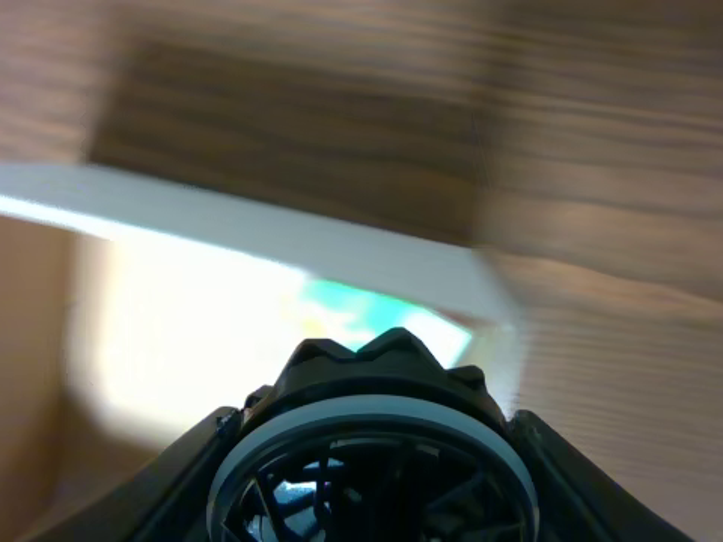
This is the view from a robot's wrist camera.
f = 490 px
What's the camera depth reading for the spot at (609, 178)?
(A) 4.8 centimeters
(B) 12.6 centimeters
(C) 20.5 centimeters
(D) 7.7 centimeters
(C) 20.5 centimeters
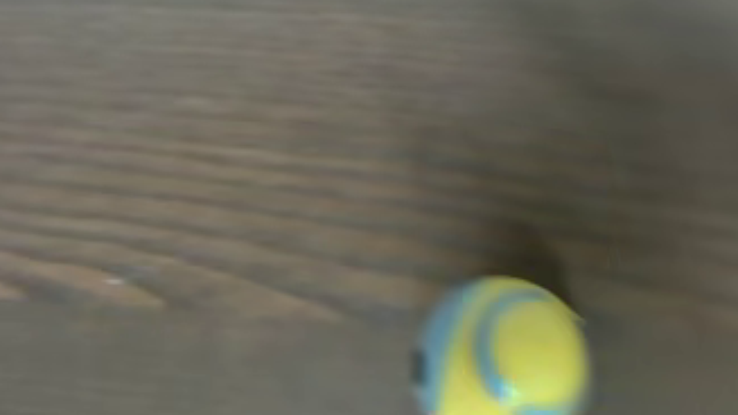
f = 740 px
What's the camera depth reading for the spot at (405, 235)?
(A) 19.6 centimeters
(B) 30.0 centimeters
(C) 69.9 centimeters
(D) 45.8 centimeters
(B) 30.0 centimeters
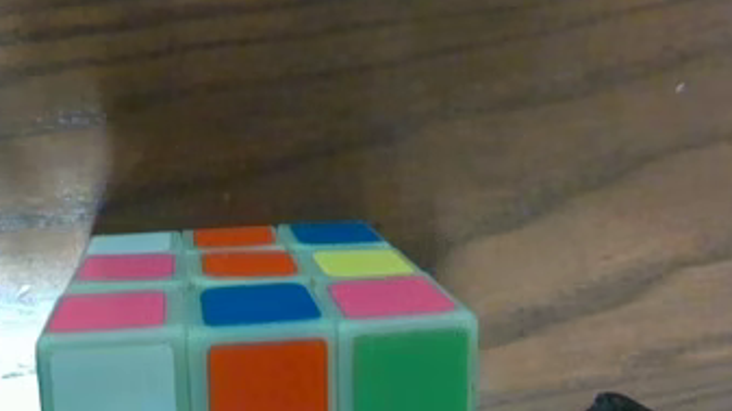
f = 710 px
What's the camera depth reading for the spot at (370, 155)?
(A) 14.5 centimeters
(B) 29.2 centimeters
(A) 14.5 centimeters
